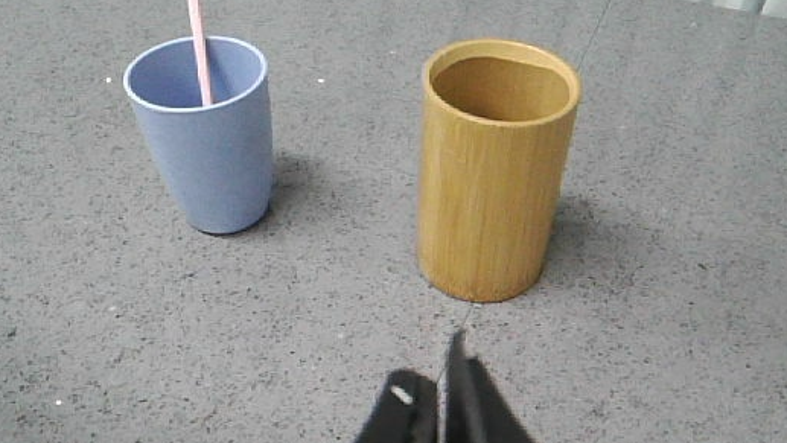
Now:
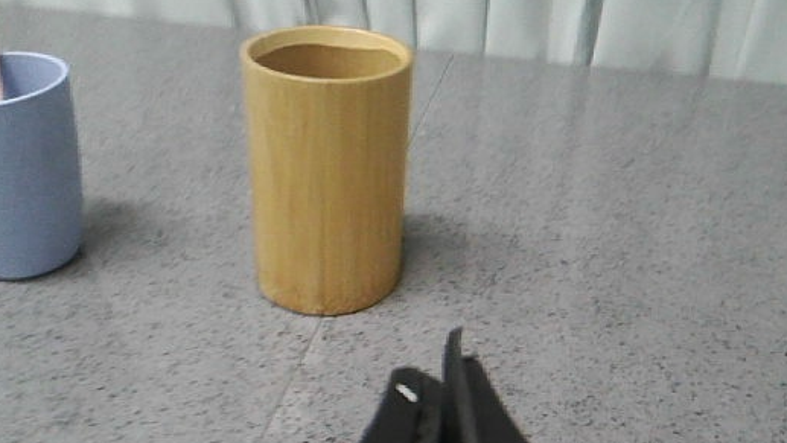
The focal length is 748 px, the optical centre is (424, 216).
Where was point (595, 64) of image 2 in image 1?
[766, 13]
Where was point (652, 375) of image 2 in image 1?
[772, 403]
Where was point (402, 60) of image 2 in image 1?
[571, 89]
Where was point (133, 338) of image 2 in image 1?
[315, 305]
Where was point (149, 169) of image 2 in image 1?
[321, 122]
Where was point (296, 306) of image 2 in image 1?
[450, 291]
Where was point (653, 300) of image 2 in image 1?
[785, 320]
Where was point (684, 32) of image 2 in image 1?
out of view
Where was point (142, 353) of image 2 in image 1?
[323, 323]
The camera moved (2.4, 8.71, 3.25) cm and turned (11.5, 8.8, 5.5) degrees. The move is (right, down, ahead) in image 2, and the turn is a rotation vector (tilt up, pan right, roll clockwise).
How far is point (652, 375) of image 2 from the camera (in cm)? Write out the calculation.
Match in image 1: (772, 403)
Lens distortion: small
With the camera's turn undone = (772, 403) rotated by (-11.5, -8.8, -5.5) degrees = (682, 526)
Shift in y = 526 - 375 = 151 px
Pixels from centre = 526 - 216 = 310 px
Depth = (focal length × move down - pixels from centre × move ahead) / shift = (748 × 8.71 - 310 × 3.25) / 151 = (6515.08 - 1007.5) / 151 = 5507.58 / 151 = 36.5 cm
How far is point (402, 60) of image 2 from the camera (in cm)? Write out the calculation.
Match in image 1: (571, 89)
Lens distortion: small
With the camera's turn undone = (571, 89) rotated by (-11.5, -8.8, -5.5) degrees = (448, 234)
Shift in y = 234 - 60 = 174 px
Pixels from centre = 234 - 216 = 18 px
Depth = (focal length × move down - pixels from centre × move ahead) / shift = (748 × 8.71 - 18 × 3.25) / 174 = (6515.08 - 58.5) / 174 = 6456.58 / 174 = 37.1 cm
